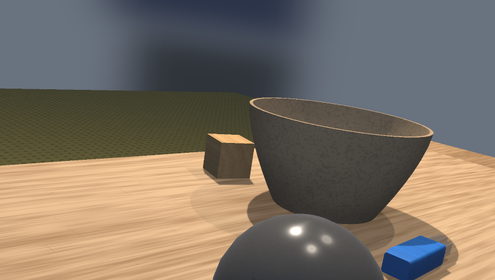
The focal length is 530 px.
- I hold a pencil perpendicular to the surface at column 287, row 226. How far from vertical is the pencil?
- 22°.
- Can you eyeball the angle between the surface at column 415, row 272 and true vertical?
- 0°.
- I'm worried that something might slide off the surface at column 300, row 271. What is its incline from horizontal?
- 50°.
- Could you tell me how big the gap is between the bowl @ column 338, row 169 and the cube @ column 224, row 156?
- 0.5 in.
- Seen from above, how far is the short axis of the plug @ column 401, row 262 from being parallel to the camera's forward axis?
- 47°.
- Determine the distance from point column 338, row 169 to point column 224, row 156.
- 4.3 in.
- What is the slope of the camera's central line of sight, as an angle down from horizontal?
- 12°.
